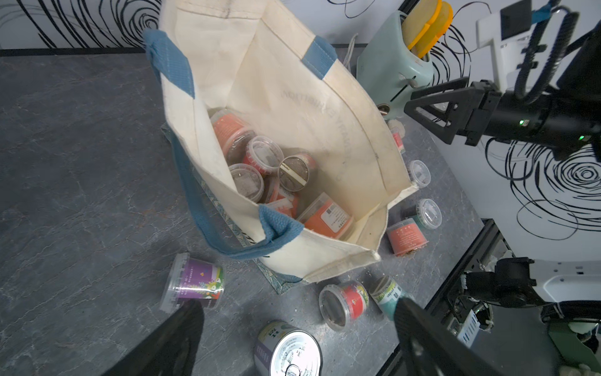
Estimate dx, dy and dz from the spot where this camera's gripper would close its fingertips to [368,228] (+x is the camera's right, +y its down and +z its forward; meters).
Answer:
(0.071, -0.014, 0.120)

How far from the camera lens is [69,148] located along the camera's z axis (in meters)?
0.309

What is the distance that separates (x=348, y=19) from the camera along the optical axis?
2.140 feet

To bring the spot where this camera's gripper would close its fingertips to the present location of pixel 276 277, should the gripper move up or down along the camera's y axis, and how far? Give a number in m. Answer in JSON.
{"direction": "down", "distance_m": 0.092}

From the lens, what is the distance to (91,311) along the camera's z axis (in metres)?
0.264

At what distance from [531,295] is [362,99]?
51.4 cm

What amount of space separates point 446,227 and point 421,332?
665 millimetres

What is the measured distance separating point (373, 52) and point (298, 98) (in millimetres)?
405

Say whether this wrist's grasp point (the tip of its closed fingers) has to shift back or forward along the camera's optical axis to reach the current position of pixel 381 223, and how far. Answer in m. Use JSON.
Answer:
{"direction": "forward", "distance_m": 0.108}

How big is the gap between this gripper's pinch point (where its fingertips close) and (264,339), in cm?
26.2

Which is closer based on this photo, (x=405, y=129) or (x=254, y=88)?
(x=254, y=88)

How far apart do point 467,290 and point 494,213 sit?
34.1 cm

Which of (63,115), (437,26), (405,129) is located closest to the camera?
(63,115)

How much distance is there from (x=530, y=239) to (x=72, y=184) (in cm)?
112.9

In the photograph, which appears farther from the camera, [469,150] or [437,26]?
[469,150]

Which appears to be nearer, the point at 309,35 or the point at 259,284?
the point at 309,35

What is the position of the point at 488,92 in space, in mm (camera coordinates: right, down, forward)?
(232, -112, 256)

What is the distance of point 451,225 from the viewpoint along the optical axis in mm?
625

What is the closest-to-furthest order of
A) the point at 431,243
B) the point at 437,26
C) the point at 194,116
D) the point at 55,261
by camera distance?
the point at 194,116
the point at 55,261
the point at 437,26
the point at 431,243

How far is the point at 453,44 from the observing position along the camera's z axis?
0.665 metres

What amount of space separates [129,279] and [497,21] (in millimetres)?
554

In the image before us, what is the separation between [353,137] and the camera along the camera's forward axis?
0.332 meters

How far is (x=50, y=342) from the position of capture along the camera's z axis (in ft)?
0.797

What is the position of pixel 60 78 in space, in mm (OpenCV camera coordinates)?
(-378, -166, 333)

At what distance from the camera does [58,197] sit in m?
0.286

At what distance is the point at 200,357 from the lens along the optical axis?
293 mm

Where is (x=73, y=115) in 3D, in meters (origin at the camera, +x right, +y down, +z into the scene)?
(-0.348, -0.108, 0.325)
